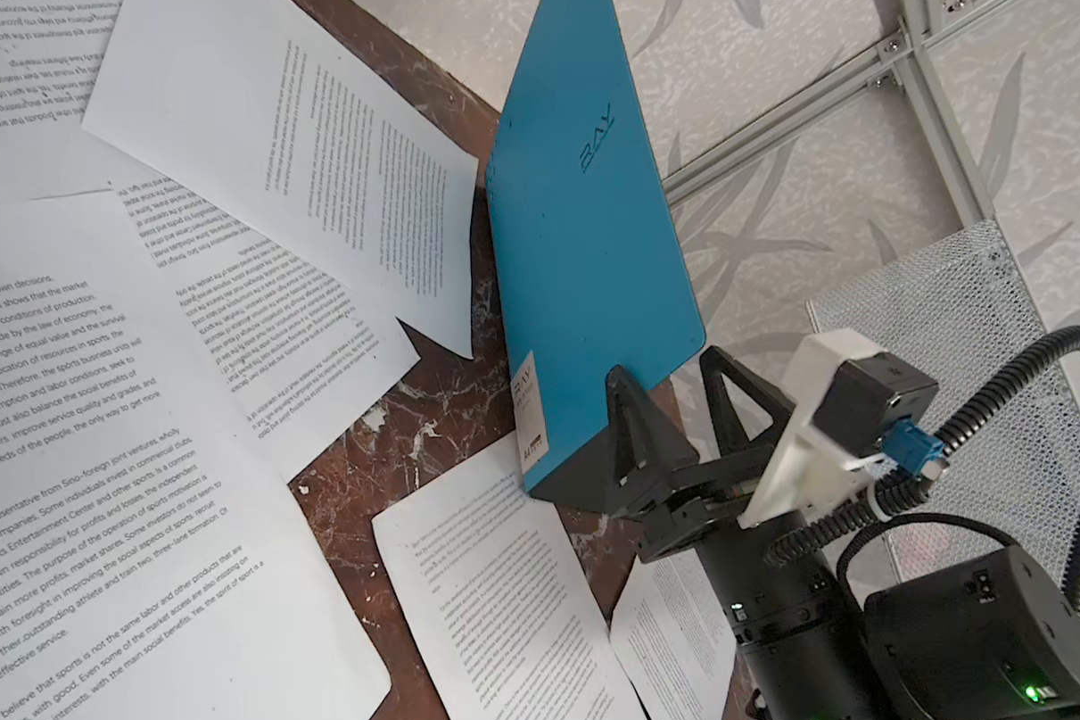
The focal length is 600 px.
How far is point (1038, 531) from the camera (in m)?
0.615
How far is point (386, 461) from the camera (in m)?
0.406
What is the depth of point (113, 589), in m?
0.264
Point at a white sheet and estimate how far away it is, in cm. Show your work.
Position in the image: (231, 95)
Edge pixels: (121, 11), (468, 221)
Apparent size = sqrt((468 - 121)^2 + (221 - 11)^2) = 406 px
True size ≈ 28.9 cm
Depth = focal length * true size / apparent size = 600 * 28.9 / 406 = 42.7 cm
